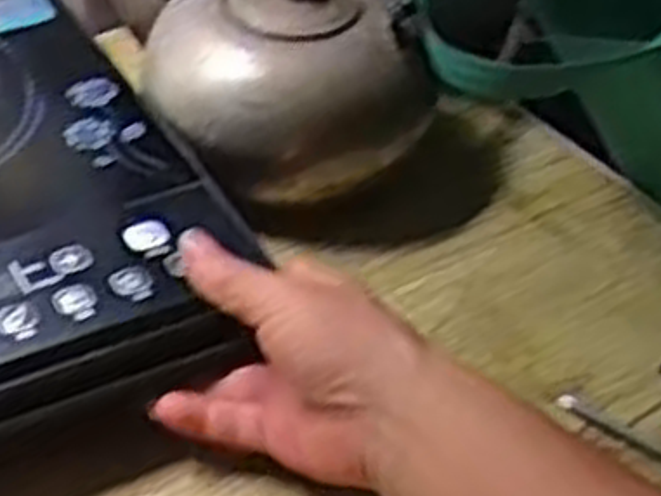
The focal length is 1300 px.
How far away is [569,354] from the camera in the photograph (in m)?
0.683

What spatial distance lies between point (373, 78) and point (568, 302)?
161mm

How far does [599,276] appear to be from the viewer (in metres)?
0.725

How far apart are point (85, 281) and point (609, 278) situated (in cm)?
29.6

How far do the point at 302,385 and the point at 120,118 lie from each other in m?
0.227

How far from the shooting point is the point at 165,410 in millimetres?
593

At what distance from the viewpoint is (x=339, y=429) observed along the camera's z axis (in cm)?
53.6

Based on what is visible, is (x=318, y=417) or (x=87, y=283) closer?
(x=318, y=417)

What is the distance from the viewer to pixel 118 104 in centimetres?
71.3

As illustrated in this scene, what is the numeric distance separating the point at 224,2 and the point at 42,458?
0.283m

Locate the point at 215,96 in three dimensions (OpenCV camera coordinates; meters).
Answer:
(-0.062, -0.082, 0.702)

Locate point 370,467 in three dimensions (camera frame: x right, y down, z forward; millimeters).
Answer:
(16, 89, 521)

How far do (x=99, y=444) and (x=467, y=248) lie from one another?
0.846ft

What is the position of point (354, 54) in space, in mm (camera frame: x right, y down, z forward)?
(13, -103, 697)

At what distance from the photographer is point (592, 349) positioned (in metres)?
0.684

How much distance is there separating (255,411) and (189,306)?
6.1 centimetres

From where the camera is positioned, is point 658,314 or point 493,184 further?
point 493,184

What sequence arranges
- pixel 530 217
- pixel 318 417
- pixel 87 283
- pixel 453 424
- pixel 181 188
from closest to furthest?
pixel 453 424
pixel 318 417
pixel 87 283
pixel 181 188
pixel 530 217

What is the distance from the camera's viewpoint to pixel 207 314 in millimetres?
577

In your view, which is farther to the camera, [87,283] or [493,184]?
[493,184]

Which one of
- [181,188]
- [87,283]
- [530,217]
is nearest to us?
[87,283]

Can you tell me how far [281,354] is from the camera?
0.542m

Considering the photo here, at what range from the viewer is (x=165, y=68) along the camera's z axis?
0.720m
